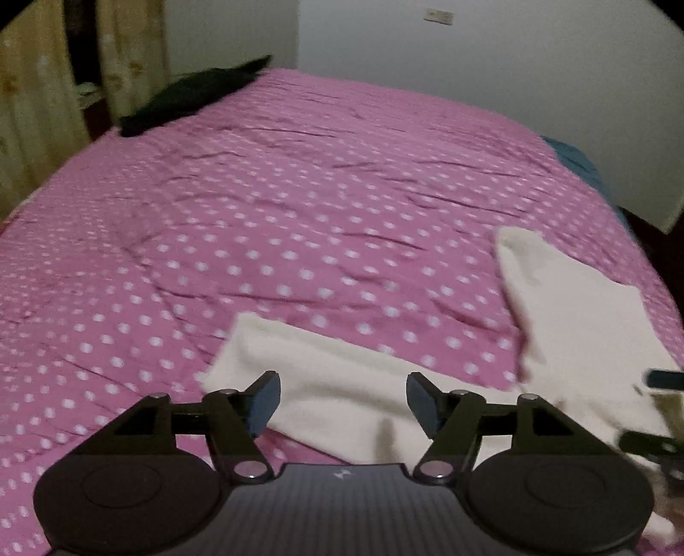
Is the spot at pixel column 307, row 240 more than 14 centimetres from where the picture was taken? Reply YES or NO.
YES.
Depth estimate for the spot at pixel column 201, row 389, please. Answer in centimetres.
~23.4 centimetres.
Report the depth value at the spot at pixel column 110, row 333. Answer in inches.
~9.3 inches.
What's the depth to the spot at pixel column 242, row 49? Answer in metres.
~1.296 metres.
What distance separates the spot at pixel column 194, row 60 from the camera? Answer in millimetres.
~1338 millimetres.
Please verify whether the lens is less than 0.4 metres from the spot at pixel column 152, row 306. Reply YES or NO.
YES.
